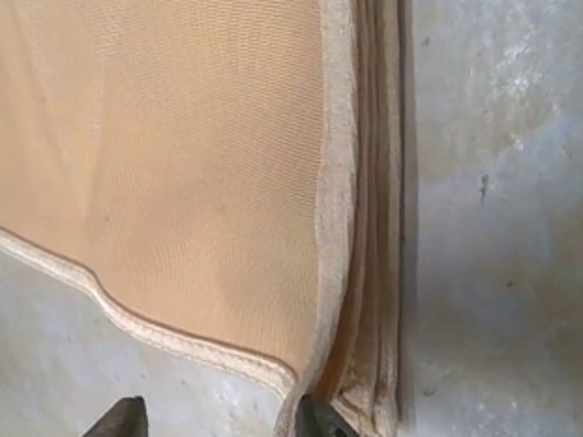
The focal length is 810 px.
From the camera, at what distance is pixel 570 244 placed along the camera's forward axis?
115 mm

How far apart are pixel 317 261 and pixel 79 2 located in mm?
82

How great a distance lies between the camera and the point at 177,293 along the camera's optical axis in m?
0.183

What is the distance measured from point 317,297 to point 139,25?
0.218ft

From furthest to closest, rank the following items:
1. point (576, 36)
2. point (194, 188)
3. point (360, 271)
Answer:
point (194, 188) > point (360, 271) > point (576, 36)

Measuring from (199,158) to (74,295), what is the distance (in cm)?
10.4

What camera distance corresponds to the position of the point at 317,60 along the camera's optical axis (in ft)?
0.438

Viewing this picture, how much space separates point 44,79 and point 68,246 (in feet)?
0.156

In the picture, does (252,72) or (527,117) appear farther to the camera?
(252,72)

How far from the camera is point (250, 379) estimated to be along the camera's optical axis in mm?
190

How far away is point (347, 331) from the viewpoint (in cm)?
14.7

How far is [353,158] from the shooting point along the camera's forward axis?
5.16 inches

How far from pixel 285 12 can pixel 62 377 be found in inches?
7.57

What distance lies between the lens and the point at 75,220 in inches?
8.50

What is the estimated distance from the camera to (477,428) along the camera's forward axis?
14.0 centimetres

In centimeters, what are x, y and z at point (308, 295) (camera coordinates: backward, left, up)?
(-15.2, -0.3, -1.5)

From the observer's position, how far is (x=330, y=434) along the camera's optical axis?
118mm

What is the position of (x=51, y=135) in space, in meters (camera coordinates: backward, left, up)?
(-0.211, 0.063, 0.021)

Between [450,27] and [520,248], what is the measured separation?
3.3cm

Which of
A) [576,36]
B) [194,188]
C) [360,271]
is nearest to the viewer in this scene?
[576,36]

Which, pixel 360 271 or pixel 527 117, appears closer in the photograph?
pixel 527 117

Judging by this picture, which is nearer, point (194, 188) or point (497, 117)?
point (497, 117)

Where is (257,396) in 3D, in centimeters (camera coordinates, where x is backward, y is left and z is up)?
(-19.1, 0.8, -4.3)
